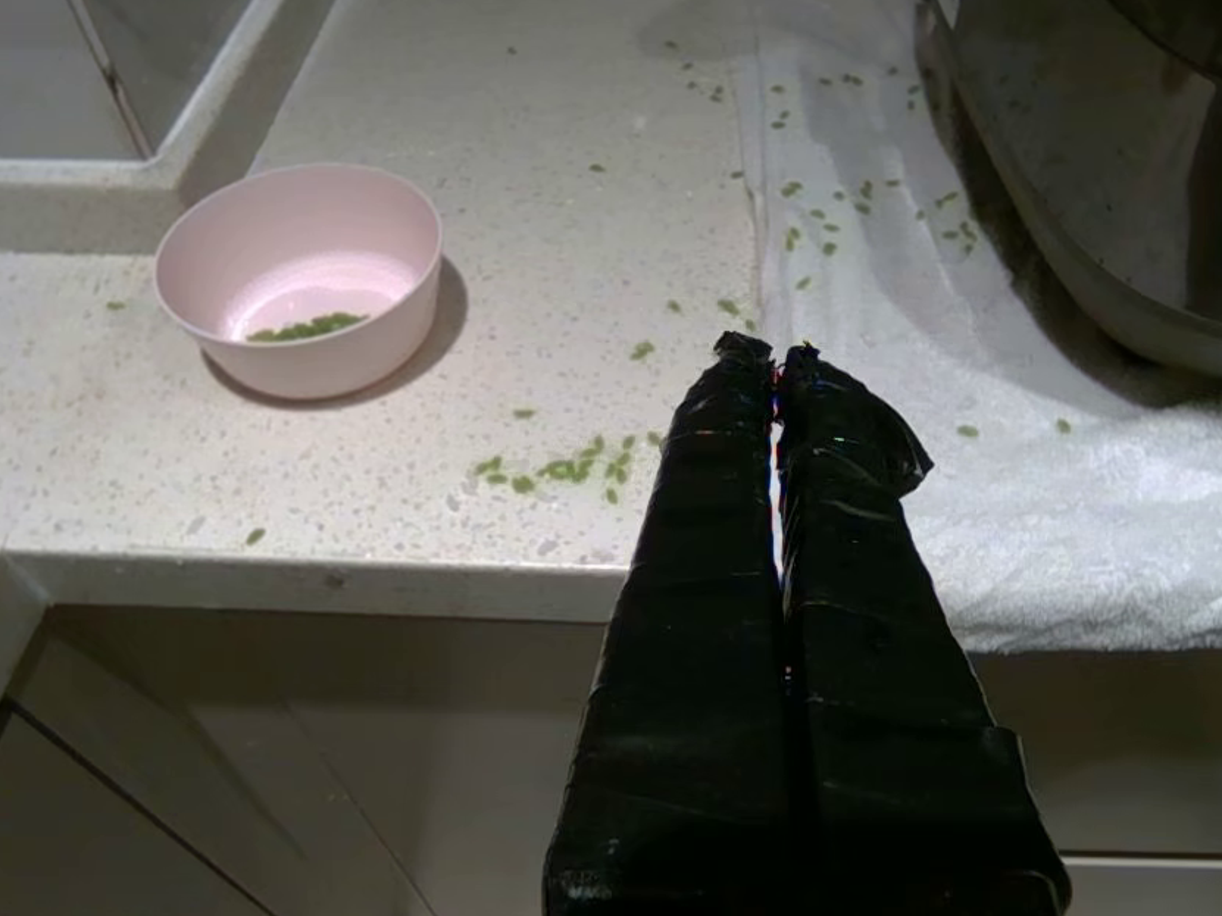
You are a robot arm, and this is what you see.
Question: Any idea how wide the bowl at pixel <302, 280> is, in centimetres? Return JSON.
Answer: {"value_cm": 11.7}

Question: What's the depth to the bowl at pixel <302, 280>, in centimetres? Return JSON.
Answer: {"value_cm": 45.1}

